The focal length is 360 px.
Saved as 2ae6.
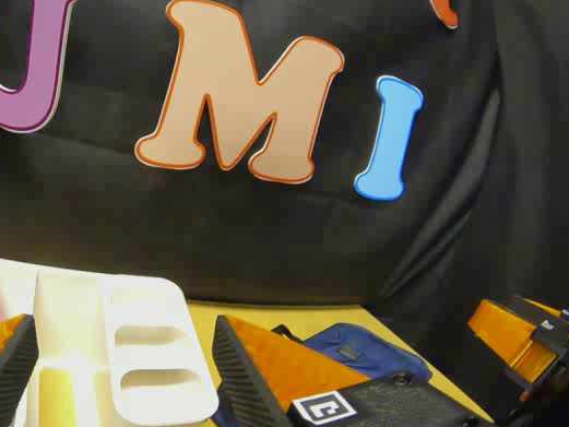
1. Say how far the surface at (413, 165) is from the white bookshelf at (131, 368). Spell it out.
seventy-three centimetres
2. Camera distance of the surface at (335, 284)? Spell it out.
eighty-three centimetres
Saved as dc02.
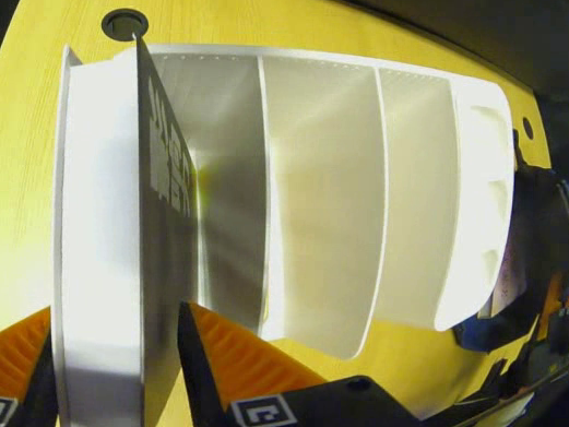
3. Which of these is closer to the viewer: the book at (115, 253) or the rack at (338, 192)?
the book
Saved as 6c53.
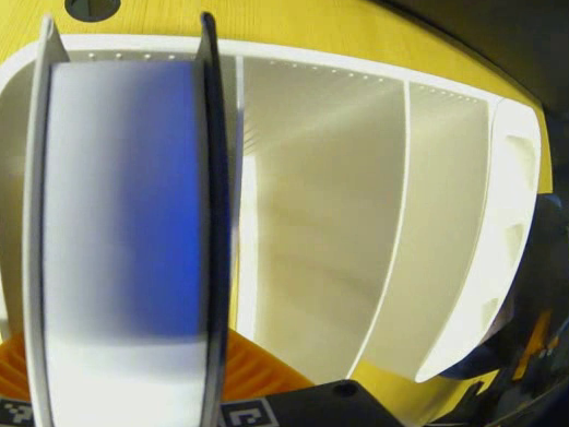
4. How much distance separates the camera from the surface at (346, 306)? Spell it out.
nineteen centimetres
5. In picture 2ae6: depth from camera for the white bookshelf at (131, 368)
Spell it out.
twenty-seven centimetres
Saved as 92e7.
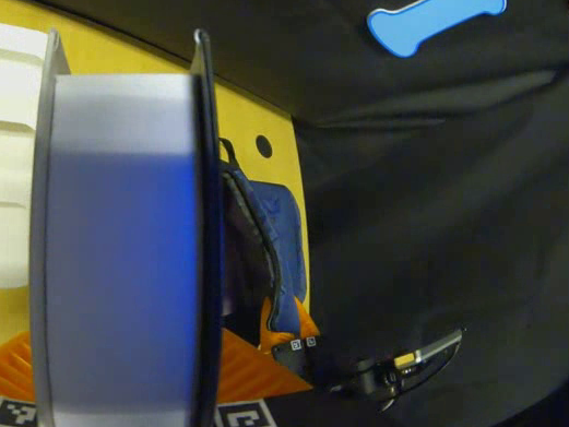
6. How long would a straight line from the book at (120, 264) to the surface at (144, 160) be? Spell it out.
three centimetres
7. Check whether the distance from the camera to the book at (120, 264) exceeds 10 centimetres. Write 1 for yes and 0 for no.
0
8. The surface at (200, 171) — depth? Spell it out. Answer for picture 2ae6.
fifty-six centimetres
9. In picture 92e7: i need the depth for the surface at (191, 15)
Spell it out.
forty-one centimetres
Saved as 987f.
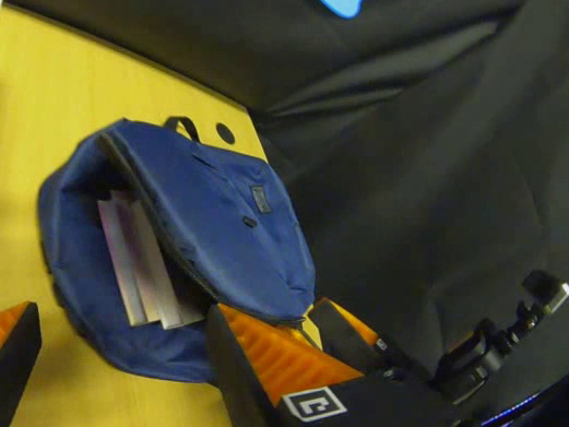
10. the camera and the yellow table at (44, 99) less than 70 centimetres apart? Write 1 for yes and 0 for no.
1
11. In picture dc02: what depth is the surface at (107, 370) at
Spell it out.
nine centimetres
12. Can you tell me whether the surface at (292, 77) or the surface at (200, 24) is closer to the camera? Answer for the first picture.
the surface at (200, 24)
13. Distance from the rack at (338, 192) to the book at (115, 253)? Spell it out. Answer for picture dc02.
twenty centimetres
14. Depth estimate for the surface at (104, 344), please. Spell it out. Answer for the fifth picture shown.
twenty-six centimetres
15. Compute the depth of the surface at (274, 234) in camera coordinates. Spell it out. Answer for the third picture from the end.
twenty-eight centimetres
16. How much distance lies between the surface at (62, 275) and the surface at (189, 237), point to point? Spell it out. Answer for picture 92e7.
three centimetres
